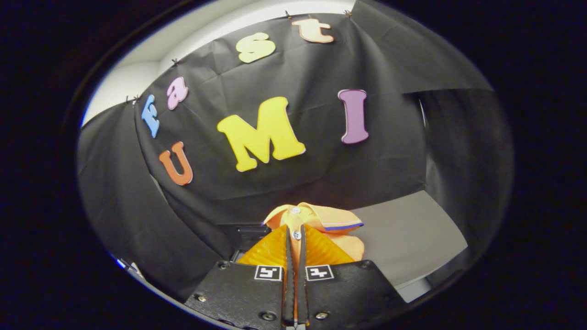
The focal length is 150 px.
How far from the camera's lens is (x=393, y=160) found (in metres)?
0.638

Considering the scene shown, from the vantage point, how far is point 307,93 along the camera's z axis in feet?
1.853

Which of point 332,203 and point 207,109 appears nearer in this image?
point 207,109

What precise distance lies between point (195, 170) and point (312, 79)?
852 millimetres

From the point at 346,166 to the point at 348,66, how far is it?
568mm

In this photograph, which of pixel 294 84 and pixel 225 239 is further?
pixel 225 239

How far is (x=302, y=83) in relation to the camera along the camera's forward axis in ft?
1.788

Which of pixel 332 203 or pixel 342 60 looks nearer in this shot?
pixel 342 60

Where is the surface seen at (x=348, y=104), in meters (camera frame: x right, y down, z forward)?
(0.226, -0.315, 0.577)

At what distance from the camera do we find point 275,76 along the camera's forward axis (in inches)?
21.13

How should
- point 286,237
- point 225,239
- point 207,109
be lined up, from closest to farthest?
point 286,237 < point 207,109 < point 225,239

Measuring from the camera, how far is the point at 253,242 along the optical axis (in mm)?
494

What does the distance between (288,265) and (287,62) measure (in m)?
0.754

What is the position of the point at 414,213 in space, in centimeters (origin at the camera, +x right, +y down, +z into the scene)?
(34.3, 15.7, 30.5)

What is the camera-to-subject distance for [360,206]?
782mm

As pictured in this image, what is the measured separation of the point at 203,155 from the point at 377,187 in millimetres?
986

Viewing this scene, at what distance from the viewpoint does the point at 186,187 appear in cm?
79.0

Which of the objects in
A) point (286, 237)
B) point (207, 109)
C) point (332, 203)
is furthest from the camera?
point (332, 203)

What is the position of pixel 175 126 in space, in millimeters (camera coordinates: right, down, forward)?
(-746, -283, 634)

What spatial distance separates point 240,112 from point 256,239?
63.3cm

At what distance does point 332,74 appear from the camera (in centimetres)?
52.1

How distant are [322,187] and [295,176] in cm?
15.5

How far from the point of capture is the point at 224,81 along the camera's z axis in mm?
541
